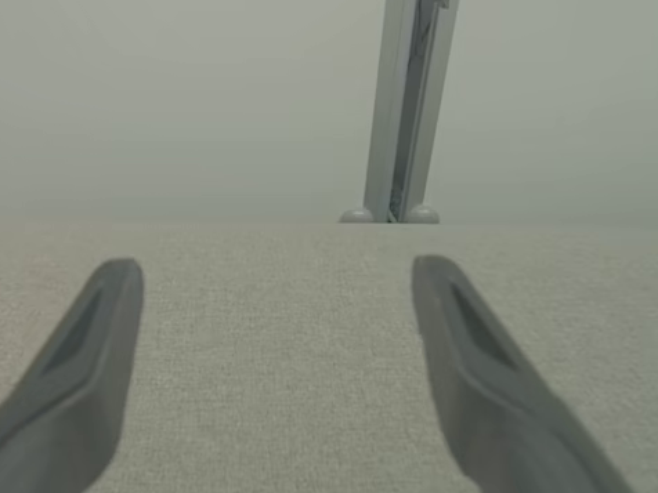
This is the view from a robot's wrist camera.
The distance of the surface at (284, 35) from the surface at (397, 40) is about 4.6 inches.
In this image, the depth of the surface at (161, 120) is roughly 28.3 inches.
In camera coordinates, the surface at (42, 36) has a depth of 26.1 inches.
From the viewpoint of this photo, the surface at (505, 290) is 16.2 inches away.
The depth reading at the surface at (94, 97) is 27.5 inches.
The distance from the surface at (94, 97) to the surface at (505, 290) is 19.3 inches.
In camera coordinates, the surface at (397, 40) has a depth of 27.6 inches.
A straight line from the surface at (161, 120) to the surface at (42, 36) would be 5.7 inches long.
